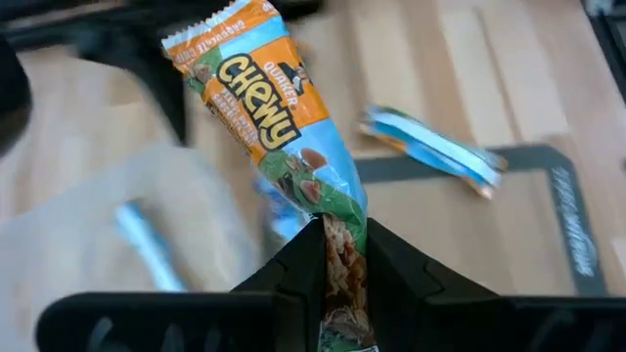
dist point (589, 131) to the orange-green Chewy bar @ (269, 108) = 0.341 m
camera-to-point (313, 183) distance = 0.091 m
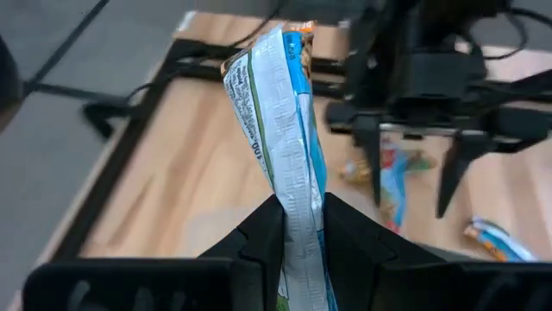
dist point (45, 148) to the silver-blue granola bar @ (280, 121) = 1.480 m
camera-to-point (45, 148) distance = 1.185 m
